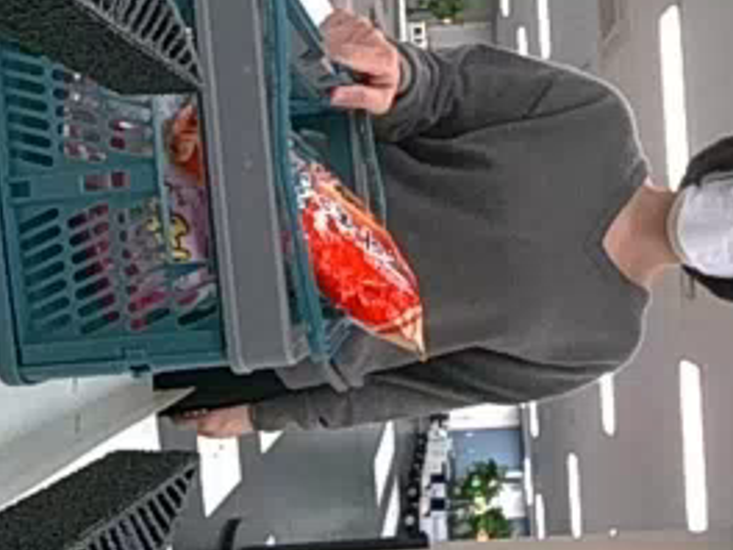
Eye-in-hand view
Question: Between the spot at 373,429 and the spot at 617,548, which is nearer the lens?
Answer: the spot at 617,548

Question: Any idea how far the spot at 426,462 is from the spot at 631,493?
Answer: 5.60 meters

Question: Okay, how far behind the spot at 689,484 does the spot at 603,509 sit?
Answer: 2.74 meters

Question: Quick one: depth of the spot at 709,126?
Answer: 3.40 meters

